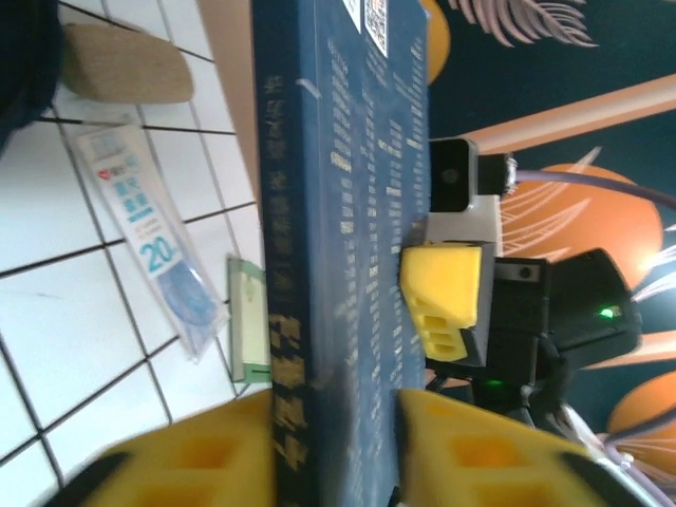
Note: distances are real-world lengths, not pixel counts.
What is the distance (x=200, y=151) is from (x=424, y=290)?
1.360 ft

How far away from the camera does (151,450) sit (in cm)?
6.4

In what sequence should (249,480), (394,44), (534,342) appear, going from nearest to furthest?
1. (249,480)
2. (394,44)
3. (534,342)

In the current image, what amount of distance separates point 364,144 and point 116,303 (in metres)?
0.299

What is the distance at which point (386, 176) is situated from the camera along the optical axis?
0.128 metres

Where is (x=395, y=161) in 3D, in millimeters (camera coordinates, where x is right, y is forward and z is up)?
(20, 139, 32)

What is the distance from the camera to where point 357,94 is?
98mm

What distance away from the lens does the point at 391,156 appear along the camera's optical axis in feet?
0.440

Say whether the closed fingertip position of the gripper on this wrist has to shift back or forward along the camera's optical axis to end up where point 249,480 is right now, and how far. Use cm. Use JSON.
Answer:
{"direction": "back", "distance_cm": 3.6}

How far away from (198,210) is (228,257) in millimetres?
71

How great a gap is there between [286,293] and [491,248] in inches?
5.51

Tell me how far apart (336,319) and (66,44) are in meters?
0.350

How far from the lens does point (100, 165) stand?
340 mm

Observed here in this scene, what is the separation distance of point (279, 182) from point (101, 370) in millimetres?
304

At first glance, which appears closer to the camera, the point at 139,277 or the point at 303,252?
the point at 303,252

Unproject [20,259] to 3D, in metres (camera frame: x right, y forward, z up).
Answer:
(-0.203, 0.266, -0.002)

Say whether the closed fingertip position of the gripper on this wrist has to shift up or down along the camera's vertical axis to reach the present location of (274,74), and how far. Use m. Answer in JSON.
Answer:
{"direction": "up", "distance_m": 0.064}

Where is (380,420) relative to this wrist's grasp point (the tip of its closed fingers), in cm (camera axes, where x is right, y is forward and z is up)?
(1.1, 2.2, -1.2)

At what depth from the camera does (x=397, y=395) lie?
3.37 inches

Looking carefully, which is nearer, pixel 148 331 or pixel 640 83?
pixel 148 331

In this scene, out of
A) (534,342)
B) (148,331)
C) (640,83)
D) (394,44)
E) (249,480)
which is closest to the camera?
(249,480)

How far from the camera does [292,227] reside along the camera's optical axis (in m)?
0.069

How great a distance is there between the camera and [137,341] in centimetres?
34.5

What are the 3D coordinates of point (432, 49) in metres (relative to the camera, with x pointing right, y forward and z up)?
(0.138, 0.592, 0.295)

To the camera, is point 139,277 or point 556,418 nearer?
point 556,418

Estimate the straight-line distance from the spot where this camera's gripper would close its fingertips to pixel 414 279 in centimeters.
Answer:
7.1

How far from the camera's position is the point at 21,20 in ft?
0.924
